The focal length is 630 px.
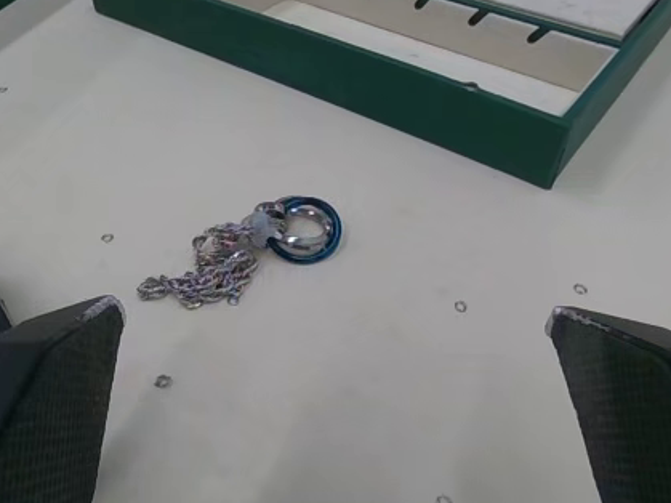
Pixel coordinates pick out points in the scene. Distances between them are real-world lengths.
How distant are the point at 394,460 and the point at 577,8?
0.602 feet

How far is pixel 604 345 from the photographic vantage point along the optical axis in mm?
92

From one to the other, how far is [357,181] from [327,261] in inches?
1.41

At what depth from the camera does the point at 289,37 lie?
223mm

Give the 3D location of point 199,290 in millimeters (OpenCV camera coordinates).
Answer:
(-36, 10, 161)

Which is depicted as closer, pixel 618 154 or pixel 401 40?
pixel 618 154

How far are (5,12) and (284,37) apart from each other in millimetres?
146

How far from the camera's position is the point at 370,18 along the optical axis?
25.9cm

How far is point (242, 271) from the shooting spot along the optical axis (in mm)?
166

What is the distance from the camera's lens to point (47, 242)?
174 mm

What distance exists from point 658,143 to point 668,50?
0.219 feet

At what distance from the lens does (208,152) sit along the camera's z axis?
0.20 metres

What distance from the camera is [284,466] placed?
0.425 feet

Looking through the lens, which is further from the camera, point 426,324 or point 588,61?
point 588,61

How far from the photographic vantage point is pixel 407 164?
0.20m

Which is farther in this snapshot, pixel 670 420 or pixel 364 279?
pixel 364 279

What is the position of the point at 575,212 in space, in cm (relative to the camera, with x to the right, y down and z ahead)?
(6.9, -1.1, 18.7)
